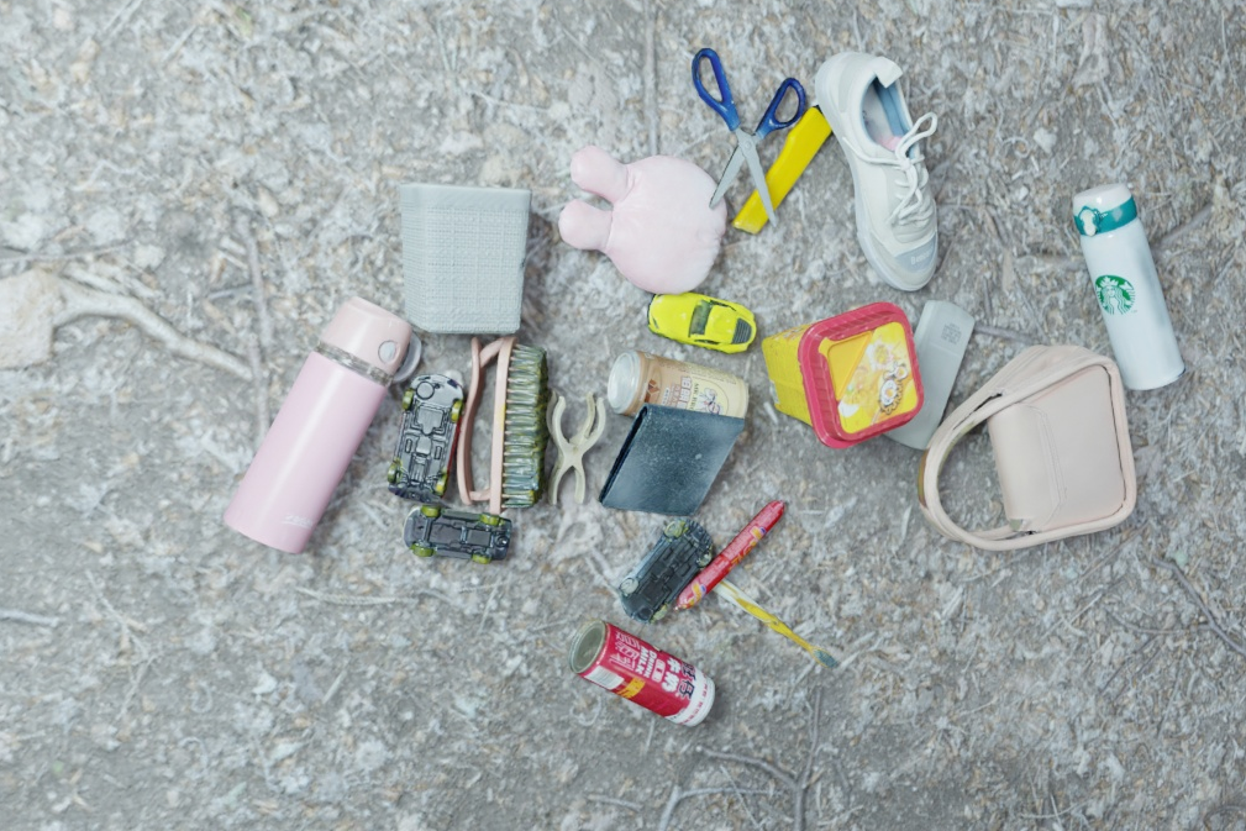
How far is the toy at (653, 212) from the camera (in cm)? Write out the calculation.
Opposite edges: (557, 220), (726, 220)
Physical span across the line of sight ≈ 14.6 cm
Span in pixels = 726 - 557 = 169 px
Focal length ≈ 1130 px
Distance from the camera = focal length × physical span / span in pixels = 1130 × 14.6 / 169 = 97.6 cm
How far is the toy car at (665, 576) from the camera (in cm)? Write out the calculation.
Opposite edges: (702, 525), (627, 615)
Physical span across the line of sight ≈ 10.7 cm
Span in pixels = √((702 - 627)² + (615 - 525)²) = 117 px
Distance from the camera = focal length × physical span / span in pixels = 1130 × 10.7 / 117 = 103.3 cm
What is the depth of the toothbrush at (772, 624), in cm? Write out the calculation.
Opposite edges: (717, 584), (834, 667)
Physical span across the line of sight ≈ 14.0 cm
Span in pixels = √((834 - 717)² + (667 - 584)²) = 143 px
Distance from the camera = focal length × physical span / span in pixels = 1130 × 14.0 / 143 = 110.6 cm
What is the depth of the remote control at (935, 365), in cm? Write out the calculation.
Opposite edges: (954, 304), (904, 445)
Physical span across the line of sight ≈ 15.1 cm
Span in pixels = √((954 - 904)² + (445 - 304)²) = 150 px
Distance from the camera = focal length × physical span / span in pixels = 1130 × 15.1 / 150 = 113.8 cm
